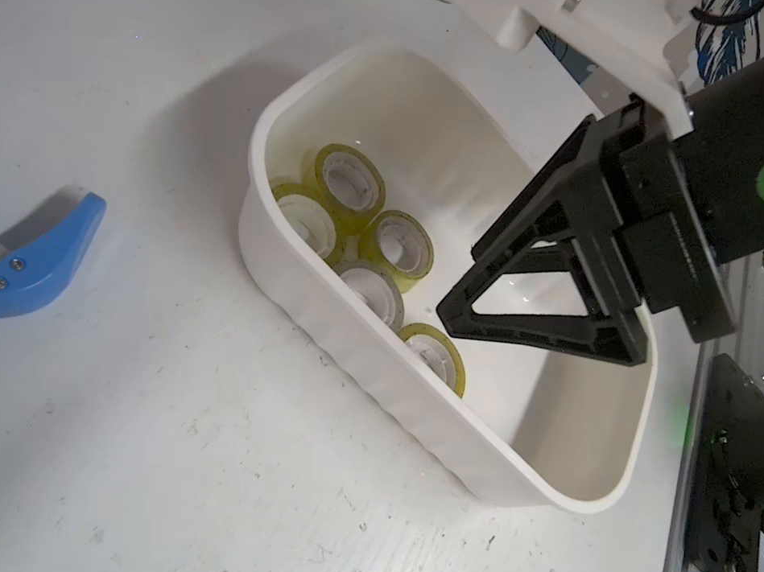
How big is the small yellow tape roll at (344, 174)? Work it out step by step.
True size ~ 4.6 cm
Edge pixels: (320, 149), (374, 216)
Apparent size = sqrt((374 - 320)**2 + (216 - 149)**2) = 86 px
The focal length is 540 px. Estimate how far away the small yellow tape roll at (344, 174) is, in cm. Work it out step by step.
Distance = focal length * true size / apparent size = 540 * 4.6 / 86 = 28.9 cm
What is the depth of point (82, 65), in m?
0.267
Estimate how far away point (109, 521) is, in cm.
21.1
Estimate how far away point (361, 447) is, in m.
0.280
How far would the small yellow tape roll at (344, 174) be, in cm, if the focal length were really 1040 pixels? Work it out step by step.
Distance = focal length * true size / apparent size = 1040 * 4.6 / 86 = 55.6 cm
